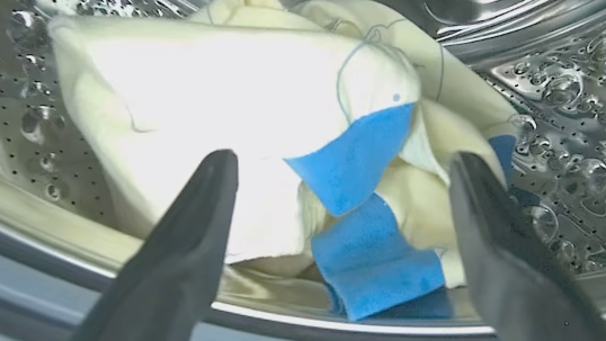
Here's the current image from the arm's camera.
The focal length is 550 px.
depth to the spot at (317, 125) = 0.191 meters
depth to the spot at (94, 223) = 0.244 meters
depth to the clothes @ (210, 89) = 0.191 meters
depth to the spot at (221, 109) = 0.192 meters
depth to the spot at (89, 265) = 0.238 meters
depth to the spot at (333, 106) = 0.187 meters
